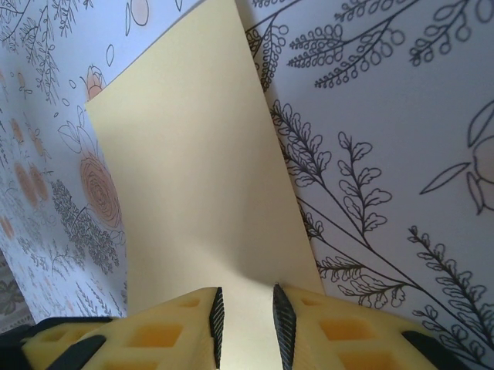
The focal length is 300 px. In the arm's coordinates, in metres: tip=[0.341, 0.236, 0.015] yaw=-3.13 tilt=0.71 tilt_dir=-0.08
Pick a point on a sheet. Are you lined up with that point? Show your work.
Sheet: at (201, 193)
Spot straight below the gripper: (261, 292)
Gap right in the image ≈ -0.024 m
Gap up in the image ≈ 0.028 m
Image right, in the arm's axes = (cos(yaw), sin(yaw)) = (cos(-3.13), sin(-3.13)) = (-1.000, -0.012)
Image up, in the arm's axes = (-sin(yaw), cos(yaw)) = (0.012, -1.000)
Move = gap right * image right + gap up * image up = -0.024 * (-1.000, -0.012) + 0.028 * (0.012, -1.000) = (0.024, -0.028) m
Goal = tip + move = (0.341, 0.236) + (0.024, -0.028) = (0.365, 0.208) m
Length of the move = sqrt(0.024^2 + (-0.028)^2) = 0.037 m
Lined up (within 0.02 m)? 0.037 >= 0.02, so no
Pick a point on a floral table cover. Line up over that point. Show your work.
Floral table cover: at (386, 154)
Spot straight below the gripper: (261, 292)
Gap right in the image ≈ 0.031 m
Gap up in the image ≈ 0.051 m
Image right, in the arm's axes = (cos(yaw), sin(yaw)) = (cos(-3.13), sin(-3.13)) = (-1.000, -0.012)
Image up, in the arm's axes = (-sin(yaw), cos(yaw)) = (0.012, -1.000)
Move = gap right * image right + gap up * image up = 0.031 * (-1.000, -0.012) + 0.051 * (0.012, -1.000) = (-0.030, -0.051) m
Goal = tip + move = (0.341, 0.236) + (-0.030, -0.051) = (0.311, 0.185) m
Length of the move = sqrt((-0.030)^2 + (-0.051)^2) = 0.059 m
Lined up before the move (within 0.02 m)? 0.059 >= 0.02, so no
